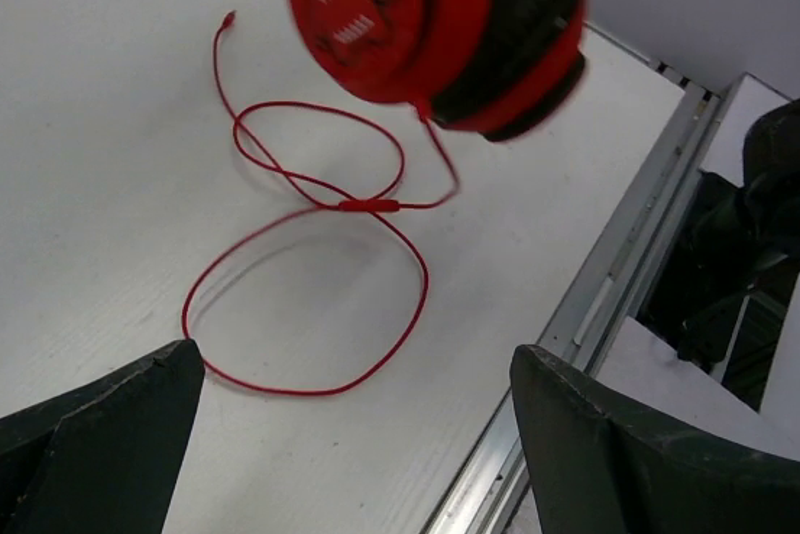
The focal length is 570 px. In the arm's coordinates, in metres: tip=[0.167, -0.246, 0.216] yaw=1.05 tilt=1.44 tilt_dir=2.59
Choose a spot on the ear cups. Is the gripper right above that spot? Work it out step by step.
Ear cups: at (407, 5)
Where the gripper would land: (279, 503)
Error right in the image ≈ 0.010 m
Error up in the image ≈ 0.122 m
Image right, in the arm's axes = (cos(yaw), sin(yaw)) = (cos(1.05), sin(1.05)) = (0.498, 0.867)
Image up, in the arm's axes = (-sin(yaw), cos(yaw)) = (-0.867, 0.498)
Move = error right × image right + error up × image up = 0.010 × (0.498, 0.867) + 0.122 × (-0.867, 0.498) = (-0.101, 0.069) m
New position = tip + move = (0.167, -0.246) + (-0.101, 0.069) = (0.066, -0.177) m
Length of the move = √((-0.101)² + 0.069²) = 0.122 m
Lined up (within 0.02 m)? 0.122 ≥ 0.02, so no
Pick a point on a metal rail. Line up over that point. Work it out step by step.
Metal rail: at (590, 298)
Where the gripper would land: (279, 503)
Error right in the image ≈ 0.226 m
Error up in the image ≈ 0.164 m
Image right, in the arm's axes = (cos(yaw), sin(yaw)) = (cos(1.05), sin(1.05)) = (0.498, 0.867)
Image up, in the arm's axes = (-sin(yaw), cos(yaw)) = (-0.867, 0.498)
Move = error right × image right + error up × image up = 0.226 × (0.498, 0.867) + 0.164 × (-0.867, 0.498) = (-0.030, 0.278) m
New position = tip + move = (0.167, -0.246) + (-0.030, 0.278) = (0.137, 0.032) m
Length of the move = √((-0.030)² + 0.278²) = 0.280 m
Lined up already (within 0.02 m)? 0.280 ≥ 0.02, so no
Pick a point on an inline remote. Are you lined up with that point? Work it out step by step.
Inline remote: at (356, 207)
Where the gripper would land: (279, 503)
Error right in the image ≈ 0.037 m
Error up in the image ≈ 0.211 m
Image right, in the arm's axes = (cos(yaw), sin(yaw)) = (cos(1.05), sin(1.05)) = (0.498, 0.867)
Image up, in the arm's axes = (-sin(yaw), cos(yaw)) = (-0.867, 0.498)
Move = error right × image right + error up × image up = 0.037 × (0.498, 0.867) + 0.211 × (-0.867, 0.498) = (-0.165, 0.137) m
New position = tip + move = (0.167, -0.246) + (-0.165, 0.137) = (0.002, -0.109) m
Length of the move = √((-0.165)² + 0.137²) = 0.214 m
Lined up (within 0.02 m)? 0.214 ≥ 0.02, so no
